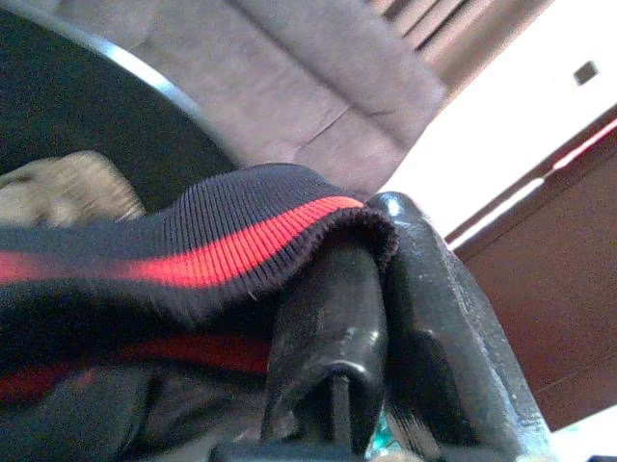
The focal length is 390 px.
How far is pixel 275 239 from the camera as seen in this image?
0.226ft

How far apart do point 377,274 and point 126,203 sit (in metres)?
0.307

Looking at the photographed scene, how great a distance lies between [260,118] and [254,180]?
2.873 ft

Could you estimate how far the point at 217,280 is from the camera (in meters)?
0.068

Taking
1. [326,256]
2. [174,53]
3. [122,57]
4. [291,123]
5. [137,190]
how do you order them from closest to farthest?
[326,256] < [122,57] < [137,190] < [174,53] < [291,123]

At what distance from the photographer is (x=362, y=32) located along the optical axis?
936 mm

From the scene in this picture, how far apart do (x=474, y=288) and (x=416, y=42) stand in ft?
3.980

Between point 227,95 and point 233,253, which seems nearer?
point 233,253

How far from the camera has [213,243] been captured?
0.075 m

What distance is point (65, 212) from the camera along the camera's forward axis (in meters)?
0.285

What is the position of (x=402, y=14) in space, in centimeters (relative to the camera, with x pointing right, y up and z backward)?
(25.7, 58.2, -106.1)

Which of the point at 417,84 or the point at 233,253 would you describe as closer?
the point at 233,253

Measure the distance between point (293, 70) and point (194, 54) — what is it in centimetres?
22.6

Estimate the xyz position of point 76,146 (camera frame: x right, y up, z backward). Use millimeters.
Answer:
(-186, 65, -313)

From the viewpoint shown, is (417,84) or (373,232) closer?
(373,232)

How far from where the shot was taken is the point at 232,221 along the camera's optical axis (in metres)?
0.078

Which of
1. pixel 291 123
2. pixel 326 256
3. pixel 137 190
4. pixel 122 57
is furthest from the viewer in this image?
pixel 291 123

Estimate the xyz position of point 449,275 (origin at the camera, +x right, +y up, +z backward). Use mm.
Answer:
(23, -8, -64)

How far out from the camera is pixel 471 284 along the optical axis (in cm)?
6.7

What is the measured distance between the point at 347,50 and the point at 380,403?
99.4cm

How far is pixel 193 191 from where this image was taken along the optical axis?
0.090 metres

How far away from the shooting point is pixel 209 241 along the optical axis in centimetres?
7.6

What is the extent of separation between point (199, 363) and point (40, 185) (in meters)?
0.274
